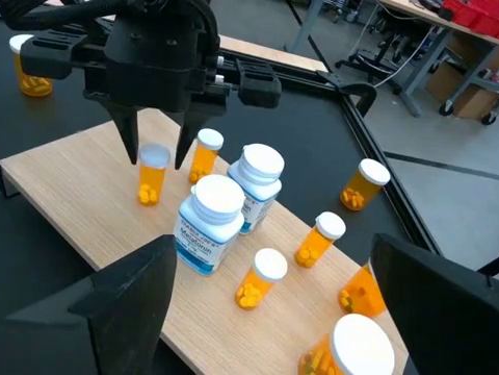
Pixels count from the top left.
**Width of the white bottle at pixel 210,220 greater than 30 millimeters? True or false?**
true

